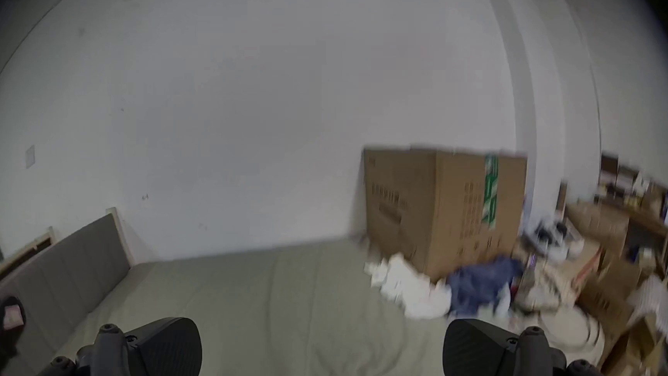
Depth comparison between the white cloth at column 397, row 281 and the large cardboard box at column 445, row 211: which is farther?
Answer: the white cloth
